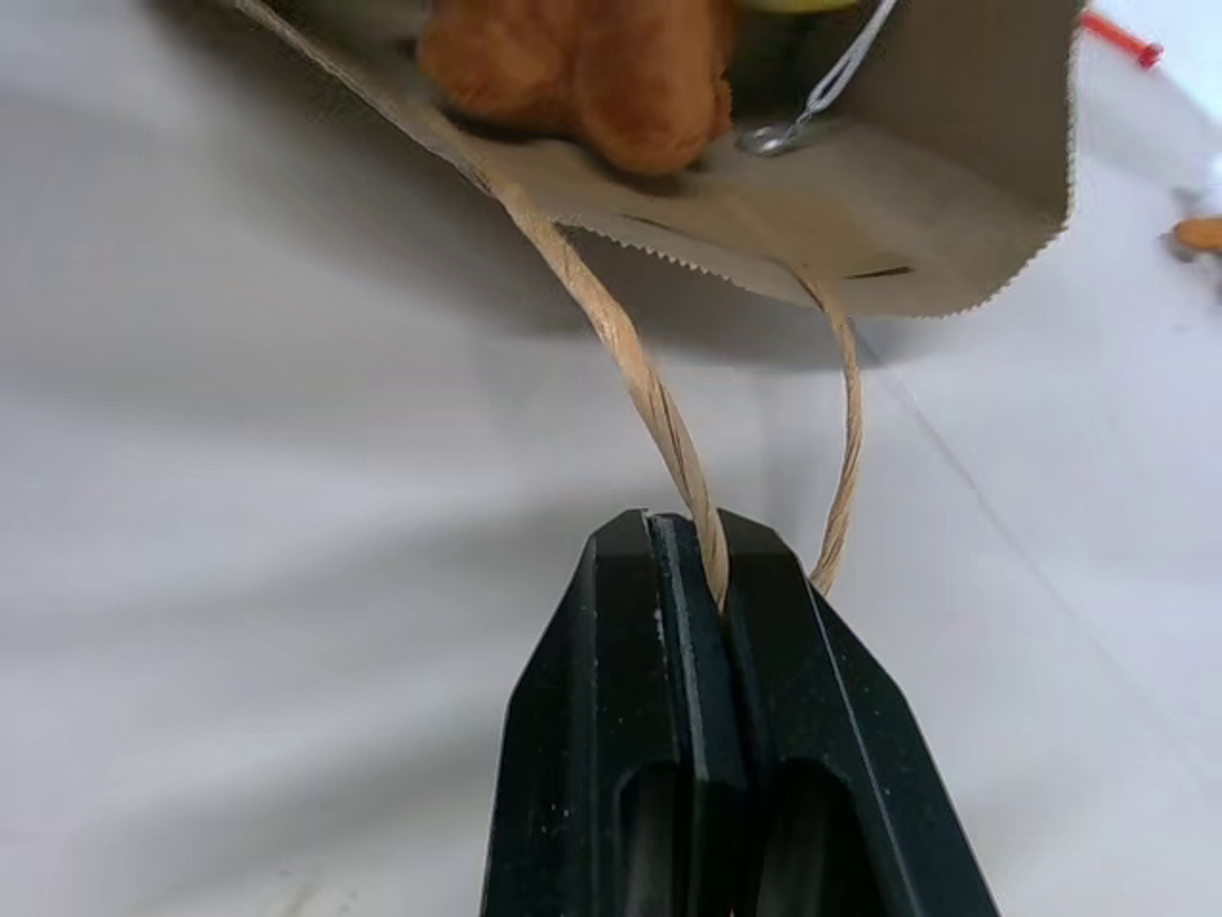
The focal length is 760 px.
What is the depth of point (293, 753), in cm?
11.7
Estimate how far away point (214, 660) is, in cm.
11.9
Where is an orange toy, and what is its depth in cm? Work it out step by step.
Position in the image: (617, 75)
Opposite edges: (440, 87), (728, 87)
Size in pixels = 728 - 440 = 288 px
Physical size ~ 6.7 cm
Depth = focal length * physical size / size in pixels = 760 * 6.7 / 288 = 17.7 cm
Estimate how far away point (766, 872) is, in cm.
6.0
